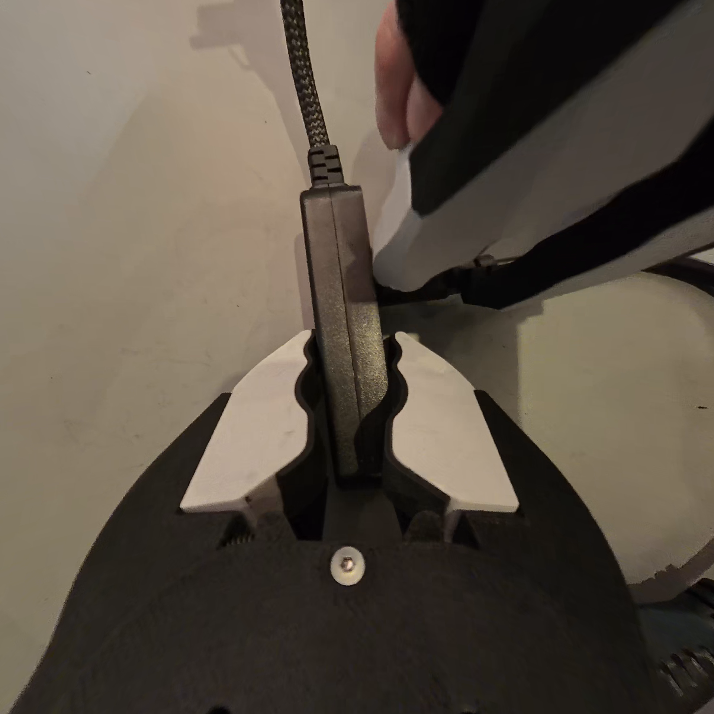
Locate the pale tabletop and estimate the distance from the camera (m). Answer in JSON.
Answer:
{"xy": [135, 231], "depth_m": 0.148}

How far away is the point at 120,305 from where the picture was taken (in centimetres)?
14.5

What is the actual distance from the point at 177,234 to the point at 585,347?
0.21 m

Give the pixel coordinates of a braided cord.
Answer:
(305, 77)

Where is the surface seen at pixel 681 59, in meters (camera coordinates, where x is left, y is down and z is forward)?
(-0.035, -0.032, 0.032)

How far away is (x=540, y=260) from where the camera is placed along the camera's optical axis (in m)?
0.10

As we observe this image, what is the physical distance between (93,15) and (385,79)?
204mm

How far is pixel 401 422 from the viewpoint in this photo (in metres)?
0.08

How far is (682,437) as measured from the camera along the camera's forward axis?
14.6 centimetres

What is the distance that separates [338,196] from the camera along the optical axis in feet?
0.37

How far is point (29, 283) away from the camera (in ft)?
0.47

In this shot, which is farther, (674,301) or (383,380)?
(674,301)

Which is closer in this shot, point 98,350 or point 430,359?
point 430,359

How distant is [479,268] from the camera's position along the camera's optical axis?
0.12 m

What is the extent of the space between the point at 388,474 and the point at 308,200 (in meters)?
0.10

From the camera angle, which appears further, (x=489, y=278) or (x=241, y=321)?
(x=241, y=321)

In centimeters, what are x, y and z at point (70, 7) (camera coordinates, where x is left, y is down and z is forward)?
(14.8, -18.0, 15.5)

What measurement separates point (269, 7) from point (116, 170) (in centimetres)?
11.7

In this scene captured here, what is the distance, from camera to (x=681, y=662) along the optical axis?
111 millimetres

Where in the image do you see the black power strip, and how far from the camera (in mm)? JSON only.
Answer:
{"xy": [340, 293], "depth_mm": 110}
